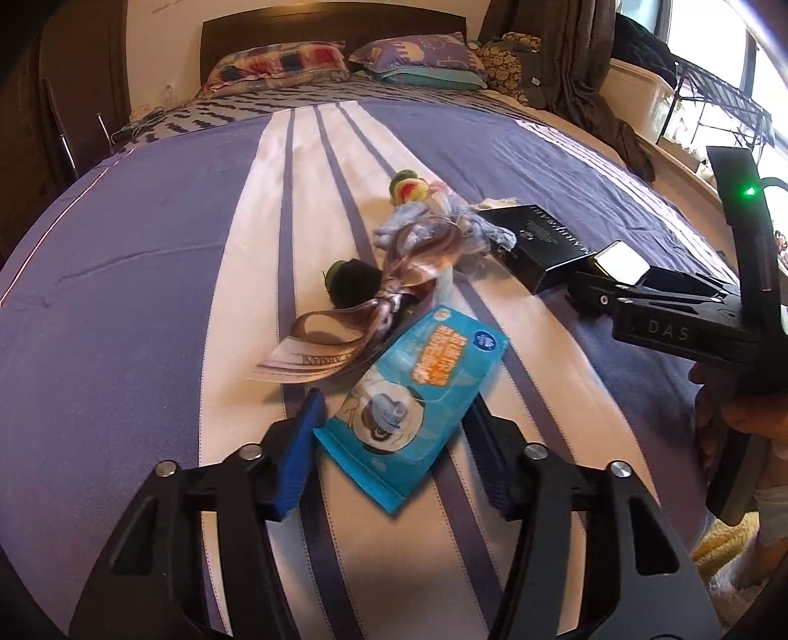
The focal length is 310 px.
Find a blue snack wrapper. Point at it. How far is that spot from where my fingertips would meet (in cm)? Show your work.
Where the fingertips would meet: at (394, 398), depth ≈ 13.1 cm
Blue snack wrapper: at (392, 425), depth ≈ 10.2 cm
Ahead = object depth - fingertip depth = 10.2 - 13.1 = -2.9 cm
Right of the fingertips ≈ -0.1 cm
Down from the fingertips ≈ 0.3 cm
Distance = sqrt(ahead^2 + right^2 + down^2) = sqrt((-2.9)^2 + (-0.1)^2 + 0.3^2) = 2.9 cm
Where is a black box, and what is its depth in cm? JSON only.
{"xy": [548, 252], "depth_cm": 18.3}
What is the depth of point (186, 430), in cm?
10.7
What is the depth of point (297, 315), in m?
0.157
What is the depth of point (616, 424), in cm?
12.0
